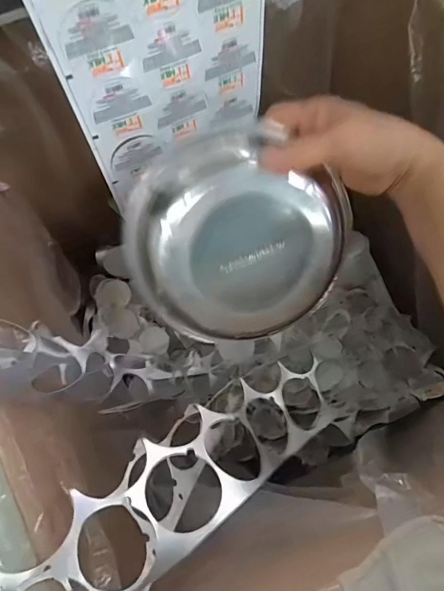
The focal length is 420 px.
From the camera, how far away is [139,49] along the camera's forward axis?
0.315 meters

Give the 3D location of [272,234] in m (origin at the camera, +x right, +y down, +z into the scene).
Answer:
(0.041, -0.050, 0.339)

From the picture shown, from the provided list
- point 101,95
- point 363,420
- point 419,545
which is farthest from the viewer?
point 363,420

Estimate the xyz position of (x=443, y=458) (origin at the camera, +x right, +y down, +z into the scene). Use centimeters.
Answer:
(18.0, 13.3, 33.9)

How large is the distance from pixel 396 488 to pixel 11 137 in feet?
1.715

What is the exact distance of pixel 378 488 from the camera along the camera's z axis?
0.321 meters

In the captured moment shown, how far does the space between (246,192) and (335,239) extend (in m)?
0.091

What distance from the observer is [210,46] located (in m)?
0.339

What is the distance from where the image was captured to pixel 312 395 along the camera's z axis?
673 millimetres

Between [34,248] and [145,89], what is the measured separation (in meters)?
0.313

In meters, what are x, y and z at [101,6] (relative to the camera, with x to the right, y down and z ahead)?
(-0.081, -0.195, 0.280)

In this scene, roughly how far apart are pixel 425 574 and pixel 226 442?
19.97 inches

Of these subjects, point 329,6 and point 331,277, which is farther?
point 329,6

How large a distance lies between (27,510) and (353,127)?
338mm

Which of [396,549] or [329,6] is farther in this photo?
[329,6]

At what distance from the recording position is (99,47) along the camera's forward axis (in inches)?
11.88

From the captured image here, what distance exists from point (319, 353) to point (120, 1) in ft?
1.907

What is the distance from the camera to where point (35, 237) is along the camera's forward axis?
568 millimetres

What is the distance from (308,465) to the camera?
0.658m

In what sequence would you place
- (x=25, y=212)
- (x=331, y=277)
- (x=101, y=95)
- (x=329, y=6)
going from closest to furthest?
(x=101, y=95) → (x=331, y=277) → (x=329, y=6) → (x=25, y=212)

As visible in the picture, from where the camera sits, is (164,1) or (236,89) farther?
(236,89)

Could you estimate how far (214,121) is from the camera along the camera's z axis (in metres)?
0.416

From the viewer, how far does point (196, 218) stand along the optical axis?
0.329 m
